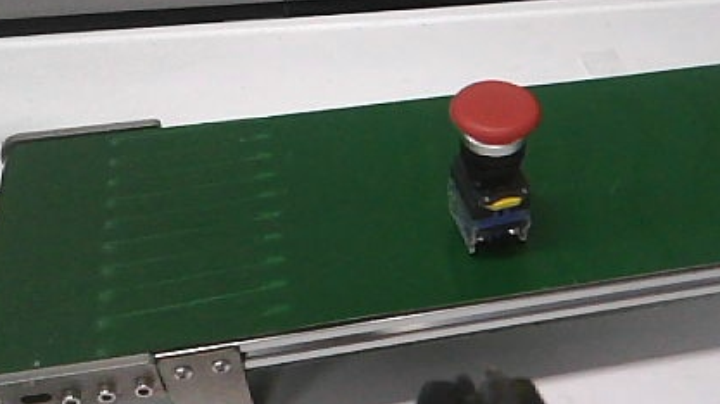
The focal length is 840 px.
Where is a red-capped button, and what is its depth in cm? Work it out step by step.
Location: (492, 111)
Endpoints: (449, 113), (539, 113)
Size in the image = 539 - 449 = 90 px
Actual size ≈ 3.8 cm
Distance from the camera = focal length × actual size / size in the image = 840 × 3.8 / 90 = 35.5 cm
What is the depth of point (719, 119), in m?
0.471
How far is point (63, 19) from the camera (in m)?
0.616
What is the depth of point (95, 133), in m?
0.443
